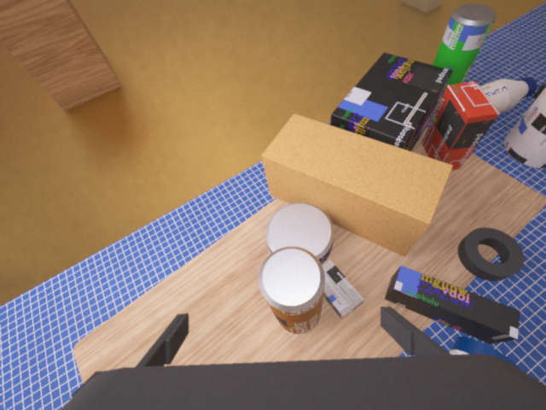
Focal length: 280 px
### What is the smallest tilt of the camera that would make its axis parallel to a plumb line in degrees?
32

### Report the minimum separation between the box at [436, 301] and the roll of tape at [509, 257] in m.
0.041

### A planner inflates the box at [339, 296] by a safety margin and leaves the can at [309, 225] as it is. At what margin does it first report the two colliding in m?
0.004

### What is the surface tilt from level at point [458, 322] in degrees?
90

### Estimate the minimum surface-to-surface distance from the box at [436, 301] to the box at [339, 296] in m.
0.026

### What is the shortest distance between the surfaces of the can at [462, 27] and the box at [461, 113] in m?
0.075

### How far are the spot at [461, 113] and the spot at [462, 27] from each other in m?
0.136

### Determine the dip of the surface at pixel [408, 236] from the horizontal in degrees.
90

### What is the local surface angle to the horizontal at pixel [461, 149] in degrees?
90

